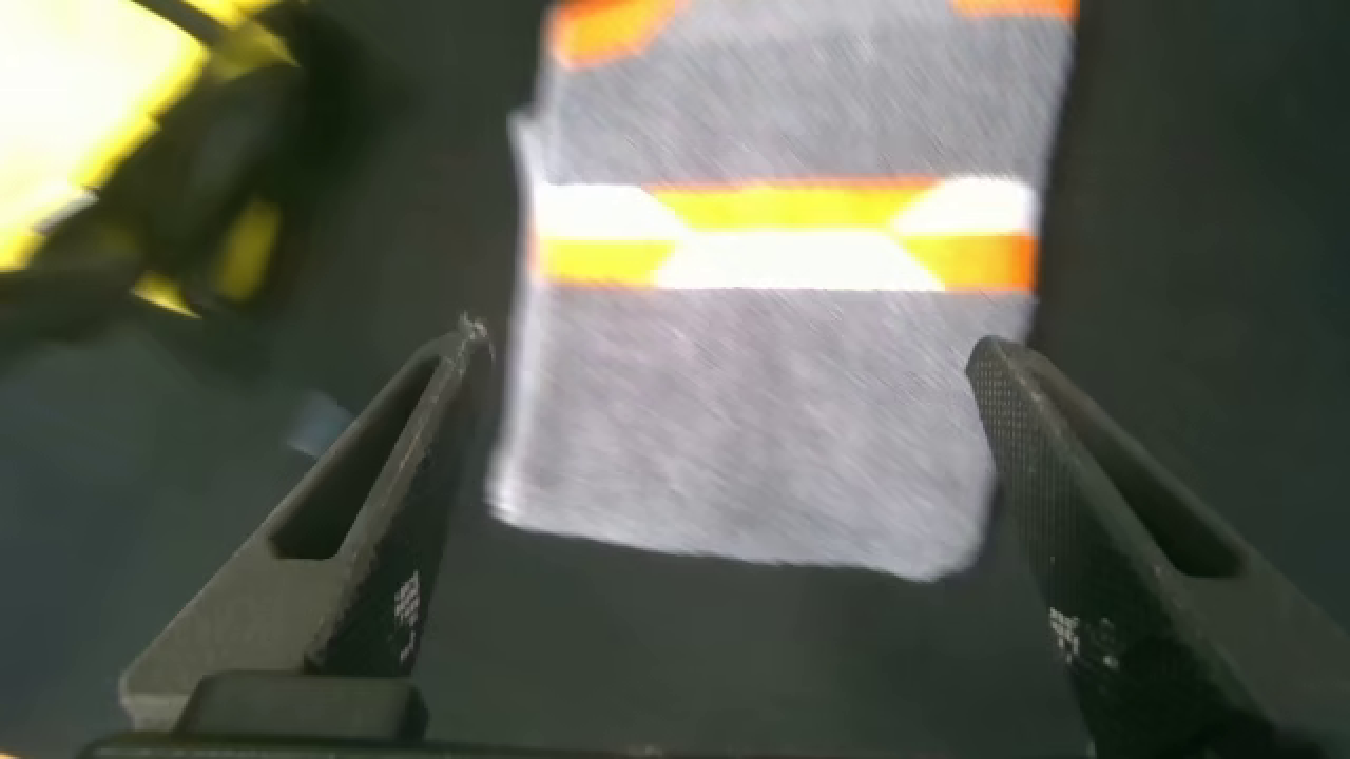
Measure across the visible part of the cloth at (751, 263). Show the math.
Actual size ≈ 17.1 cm
Edge pixels: (531, 239), (1030, 294)
Apparent size = √((1030 - 531)² + (294 - 239)²) = 502 px
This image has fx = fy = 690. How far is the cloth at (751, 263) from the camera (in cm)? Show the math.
Distance from the camera = focal length · actual size / apparent size = 690 · 17.1 / 502 = 23.5 cm
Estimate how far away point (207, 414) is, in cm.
31.3
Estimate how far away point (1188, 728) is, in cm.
7.3
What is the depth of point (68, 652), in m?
0.336
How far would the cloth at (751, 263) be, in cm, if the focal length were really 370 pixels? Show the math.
Distance from the camera = focal length · actual size / apparent size = 370 · 17.1 / 502 = 12.6 cm
